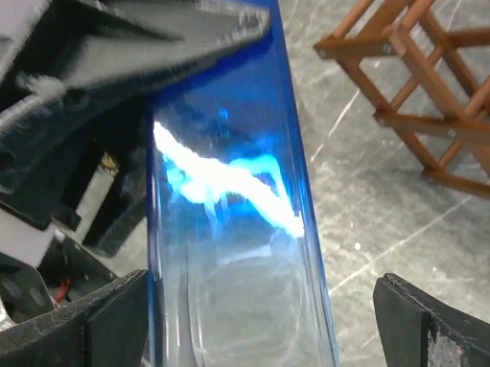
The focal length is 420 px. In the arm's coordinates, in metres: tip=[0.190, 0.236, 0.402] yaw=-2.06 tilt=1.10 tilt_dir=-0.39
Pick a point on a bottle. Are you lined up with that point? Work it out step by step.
Bottle: pixel (240, 240)
Going straight down, the gripper lands at: (263, 280)
Error right in the image ≈ -0.008 m
Error up in the image ≈ 0.014 m
Image right, in the arm's axes = (cos(yaw), sin(yaw)) = (cos(-2.06), sin(-2.06)) = (-0.470, -0.883)
Image up, in the arm's axes = (-sin(yaw), cos(yaw)) = (0.883, -0.470)
Move = error right · image right + error up · image up = -0.008 · (-0.470, -0.883) + 0.014 · (0.883, -0.470) = (0.016, 0.000) m
Goal = tip + move = (0.190, 0.236) + (0.016, 0.000) = (0.206, 0.236) m
Length of the move = √(0.016² + 0.000²) = 0.016 m
Lined up (within 0.02 m)? 0.016 < 0.02, so yes
